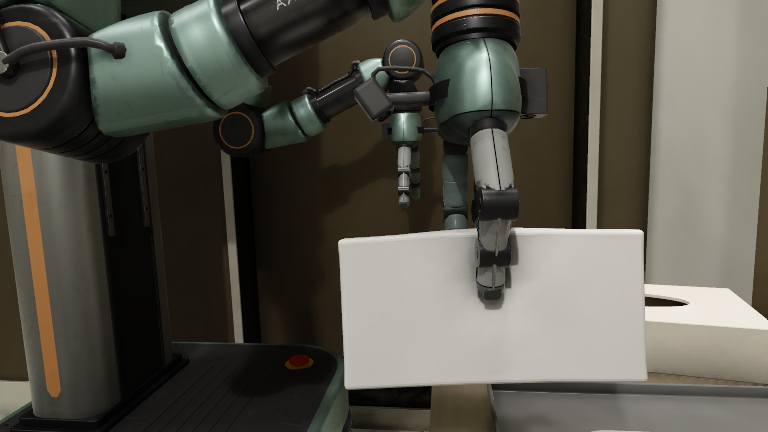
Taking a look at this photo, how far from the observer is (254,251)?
1.147m

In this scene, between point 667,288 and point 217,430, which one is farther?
point 217,430

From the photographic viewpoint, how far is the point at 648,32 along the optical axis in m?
0.899

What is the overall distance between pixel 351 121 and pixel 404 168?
11.84 inches

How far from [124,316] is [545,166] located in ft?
2.713

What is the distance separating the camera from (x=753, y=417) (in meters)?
0.366

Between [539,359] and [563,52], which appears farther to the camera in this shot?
[563,52]

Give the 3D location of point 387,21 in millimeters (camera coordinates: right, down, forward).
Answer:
(7, -412, 1032)

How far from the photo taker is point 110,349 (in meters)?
0.666

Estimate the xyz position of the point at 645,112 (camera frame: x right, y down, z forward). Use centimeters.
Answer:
(49.3, -19.5, 91.8)

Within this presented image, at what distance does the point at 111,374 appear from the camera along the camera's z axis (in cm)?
66.7

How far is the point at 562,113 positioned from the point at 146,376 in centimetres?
90.7

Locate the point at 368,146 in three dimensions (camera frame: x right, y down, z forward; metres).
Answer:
(-0.034, -0.153, 1.073)

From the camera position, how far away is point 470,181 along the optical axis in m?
1.056

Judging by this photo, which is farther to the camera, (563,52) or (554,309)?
(563,52)

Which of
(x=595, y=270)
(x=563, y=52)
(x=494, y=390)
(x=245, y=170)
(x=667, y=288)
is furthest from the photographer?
(x=245, y=170)

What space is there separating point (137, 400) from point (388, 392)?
1.868 feet

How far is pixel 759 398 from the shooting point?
392 millimetres

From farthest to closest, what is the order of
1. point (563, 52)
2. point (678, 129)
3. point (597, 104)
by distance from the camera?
point (563, 52) > point (597, 104) > point (678, 129)

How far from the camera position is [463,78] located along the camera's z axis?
29.2cm

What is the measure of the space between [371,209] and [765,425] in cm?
81.5

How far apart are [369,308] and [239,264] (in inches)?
32.17

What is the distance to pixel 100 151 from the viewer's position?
0.370m
